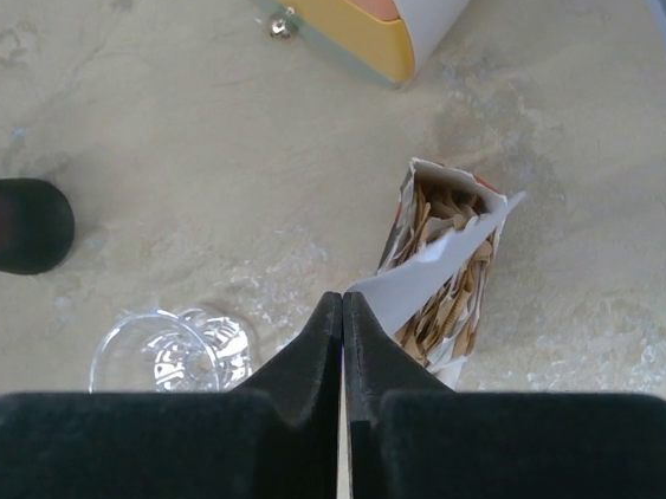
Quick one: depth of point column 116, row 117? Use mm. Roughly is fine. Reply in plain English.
Roughly 474 mm.
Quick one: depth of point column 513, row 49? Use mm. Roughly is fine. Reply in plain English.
Roughly 398 mm.
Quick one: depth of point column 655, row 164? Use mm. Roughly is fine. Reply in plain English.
Roughly 373 mm.
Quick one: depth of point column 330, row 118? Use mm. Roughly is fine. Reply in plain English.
Roughly 430 mm.
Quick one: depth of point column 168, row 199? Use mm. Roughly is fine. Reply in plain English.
Roughly 460 mm.
